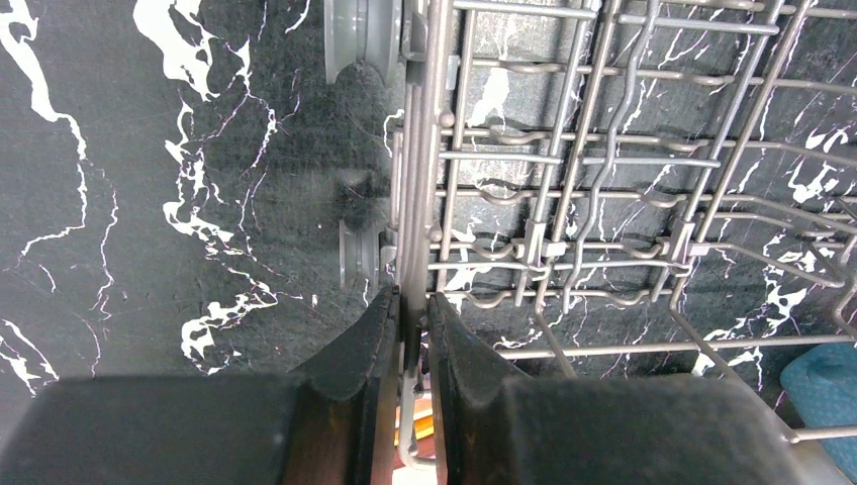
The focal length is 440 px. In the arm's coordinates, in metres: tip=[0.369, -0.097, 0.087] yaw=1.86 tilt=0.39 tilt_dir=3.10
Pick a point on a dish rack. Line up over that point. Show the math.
Dish rack: at (569, 152)
Where the gripper would land: (396, 214)
Gap right in the image ≈ 0.083 m
Gap up in the image ≈ 0.027 m
Image right, in the arm's axes = (cos(yaw), sin(yaw)) = (cos(1.86), sin(1.86)) = (-0.285, 0.958)
Image up, in the arm's axes = (-sin(yaw), cos(yaw)) = (-0.958, -0.285)
Move = gap right × image right + gap up × image up = 0.083 × (-0.285, 0.958) + 0.027 × (-0.958, -0.285) = (-0.050, 0.072) m
New position = tip + move = (0.369, -0.097) + (-0.050, 0.072) = (0.319, -0.025) m
Distance to move = √((-0.050)² + 0.072²) = 0.088 m
Lined up before moving (within 0.02 m)? 0.088 ≥ 0.02, so no
